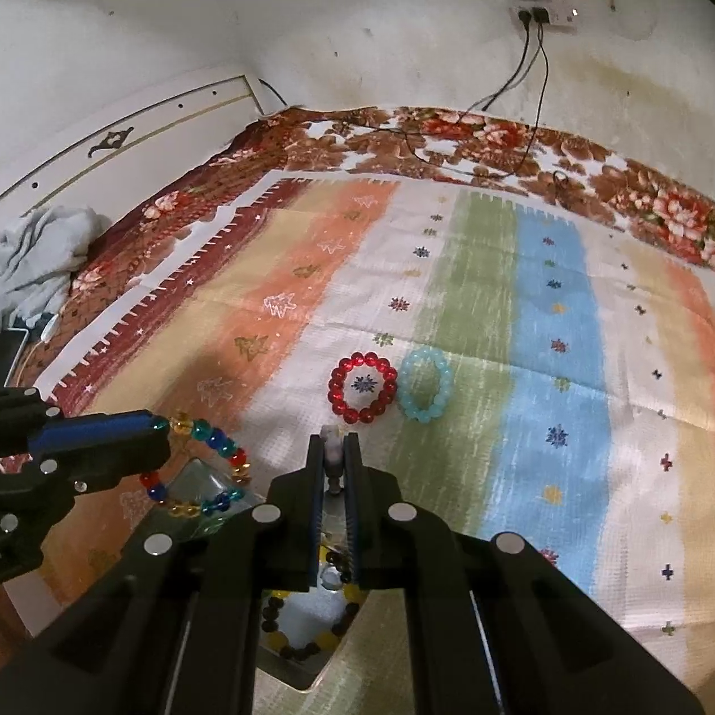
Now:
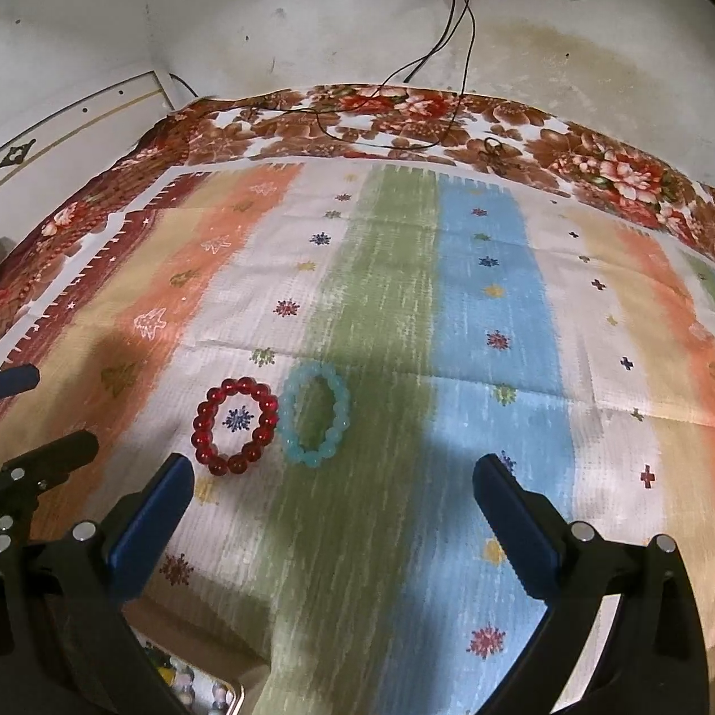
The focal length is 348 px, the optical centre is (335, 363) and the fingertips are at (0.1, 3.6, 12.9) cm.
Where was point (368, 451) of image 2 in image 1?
[464, 415]
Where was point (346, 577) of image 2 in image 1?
[445, 503]
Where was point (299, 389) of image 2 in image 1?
[413, 365]
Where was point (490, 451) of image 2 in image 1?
[550, 424]
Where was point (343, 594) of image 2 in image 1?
[443, 515]
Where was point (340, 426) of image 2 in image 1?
[444, 395]
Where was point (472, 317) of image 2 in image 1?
[541, 326]
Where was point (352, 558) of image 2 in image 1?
[451, 490]
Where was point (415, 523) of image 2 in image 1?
[496, 468]
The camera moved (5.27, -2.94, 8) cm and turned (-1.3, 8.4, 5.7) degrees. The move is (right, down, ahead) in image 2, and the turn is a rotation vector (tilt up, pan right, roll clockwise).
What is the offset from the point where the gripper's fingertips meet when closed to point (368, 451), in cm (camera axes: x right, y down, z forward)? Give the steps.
In image 1: (464, 415)
Lens distortion: small
With the camera's turn undone = (464, 415) rotated by (1.3, -8.4, -5.7) degrees = (412, 395)
Parallax in y = 395 - 451 = -56 px
Pixels from centre = 395 - 363 = 32 px
Depth = (focal length × move down - pixels from centre × move ahead) / parallax = (348 × (-2.94) - 32 × 8) / (-56) = (-1023.12 - 256) / (-56) = -1279.12 / (-56) = 22.8 cm
Right of the camera ≈ 2.3 cm
Down from the camera ≈ 6.0 cm
From the fingertips = (right, down, depth) - fingertips = (2.3, 6.0, 22.8) - (0.1, 3.6, 12.9) = (2.2, 2.4, 9.9) cm
Would the fingertips close on that exact spot? no
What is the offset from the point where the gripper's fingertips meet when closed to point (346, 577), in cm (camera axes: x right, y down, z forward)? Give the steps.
In image 1: (445, 503)
Lens distortion: too large to triangulate
Estimated depth ≈ 17.5 cm
Right of the camera ≈ 0.6 cm
Down from the camera ≈ 12.5 cm
From the fingertips = (right, down, depth) - fingertips = (0.6, 12.5, 17.5) - (0.1, 3.6, 12.9) = (0.5, 8.9, 4.6) cm
Would the fingertips close on that exact spot? no
